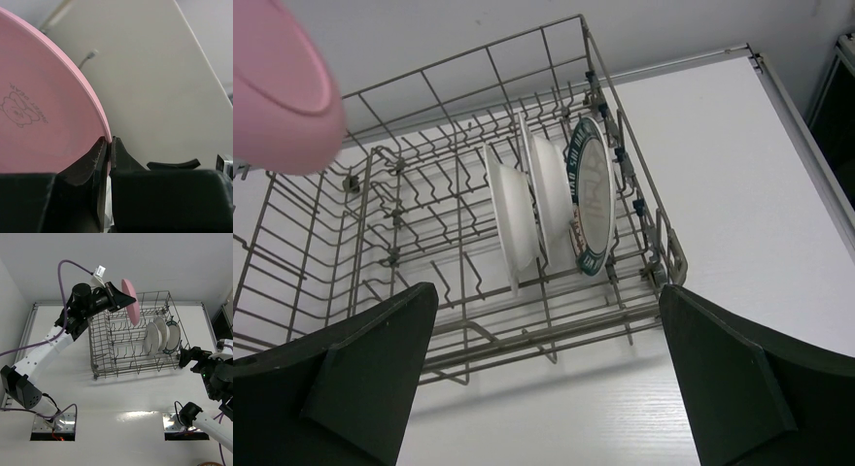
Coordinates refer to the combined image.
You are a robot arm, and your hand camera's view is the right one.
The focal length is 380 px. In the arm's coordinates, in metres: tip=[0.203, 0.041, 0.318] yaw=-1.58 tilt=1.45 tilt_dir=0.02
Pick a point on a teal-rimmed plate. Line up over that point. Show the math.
Teal-rimmed plate: pixel (591, 199)
Where the gripper would land: (629, 419)
Offset right in the image ≈ -0.008 m
Offset up in the image ≈ 0.231 m
Image right, in the arm's axes = (cos(yaw), sin(yaw)) = (cos(-1.58), sin(-1.58)) = (-0.009, -1.000)
Image up, in the arm's axes = (-sin(yaw), cos(yaw)) = (1.000, -0.009)
Move = offset right * image right + offset up * image up = -0.008 * (-0.009, -1.000) + 0.231 * (1.000, -0.009) = (0.231, 0.006) m
Goal = tip + move = (0.203, 0.041) + (0.231, 0.006) = (0.434, 0.047) m
Length of the move = sqrt(0.231^2 + 0.006^2) = 0.231 m
Lined up already (within 0.02 m)? 0.231 >= 0.02, so no
